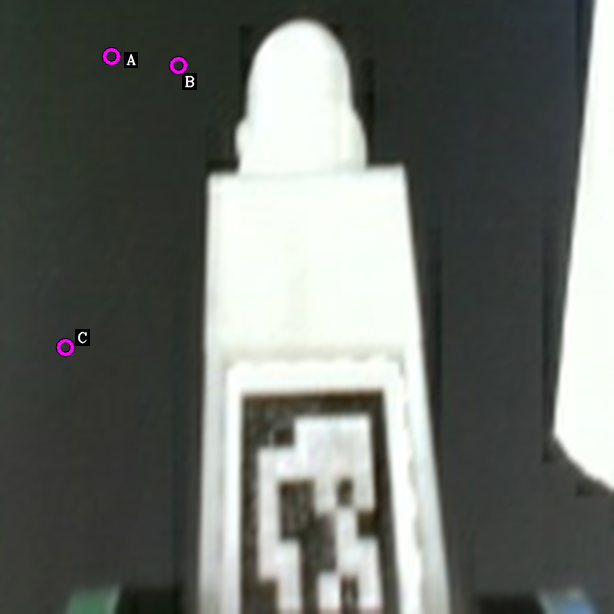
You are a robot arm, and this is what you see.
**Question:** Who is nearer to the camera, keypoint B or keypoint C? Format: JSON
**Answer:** {"result": "keypoint C"}

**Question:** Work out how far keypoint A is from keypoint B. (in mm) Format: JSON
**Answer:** {"result_mm": 27}

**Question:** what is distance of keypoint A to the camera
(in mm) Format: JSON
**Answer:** {"result_mm": 261}

